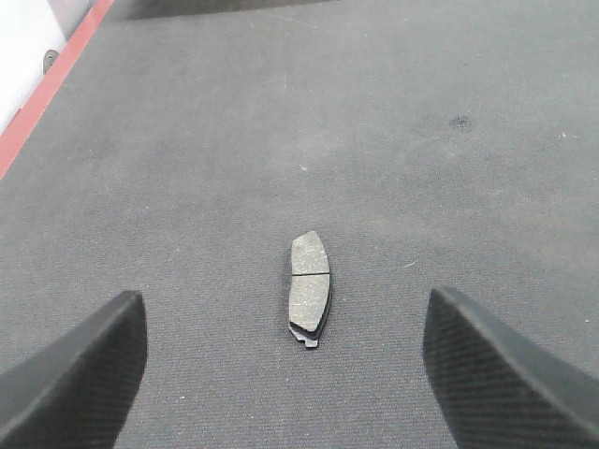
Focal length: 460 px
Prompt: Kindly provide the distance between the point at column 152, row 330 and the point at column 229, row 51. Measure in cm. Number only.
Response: 48.3

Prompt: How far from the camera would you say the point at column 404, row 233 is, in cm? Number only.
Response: 42.8

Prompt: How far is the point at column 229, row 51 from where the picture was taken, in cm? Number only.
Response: 72.7

